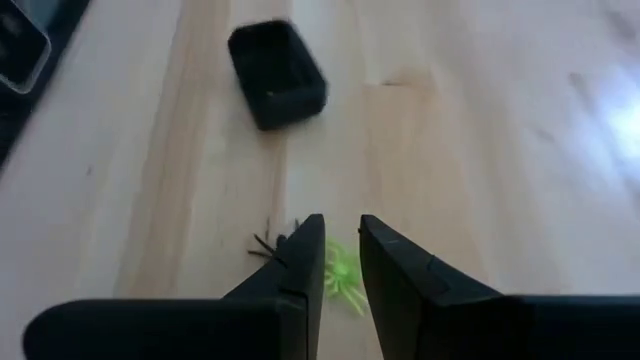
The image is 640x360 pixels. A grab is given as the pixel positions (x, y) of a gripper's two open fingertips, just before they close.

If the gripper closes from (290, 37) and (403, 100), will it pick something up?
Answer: No

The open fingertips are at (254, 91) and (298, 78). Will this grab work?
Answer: No

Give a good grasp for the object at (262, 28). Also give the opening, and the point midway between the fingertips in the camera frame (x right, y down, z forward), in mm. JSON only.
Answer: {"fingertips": [[221, 99], [328, 71]], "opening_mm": 63, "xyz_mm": [-23, -54, 183]}

